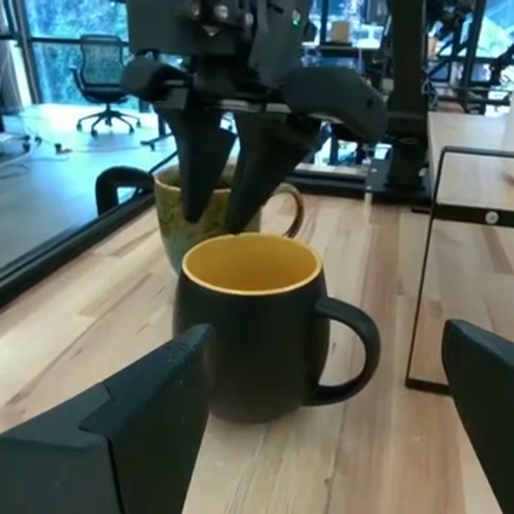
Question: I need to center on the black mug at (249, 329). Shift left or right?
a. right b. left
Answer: b

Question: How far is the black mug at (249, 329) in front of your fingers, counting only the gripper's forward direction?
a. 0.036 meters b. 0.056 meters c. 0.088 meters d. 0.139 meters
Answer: d

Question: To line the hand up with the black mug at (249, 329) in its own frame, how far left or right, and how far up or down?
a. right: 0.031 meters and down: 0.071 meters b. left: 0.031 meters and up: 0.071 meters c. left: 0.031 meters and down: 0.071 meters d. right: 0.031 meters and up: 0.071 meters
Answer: c

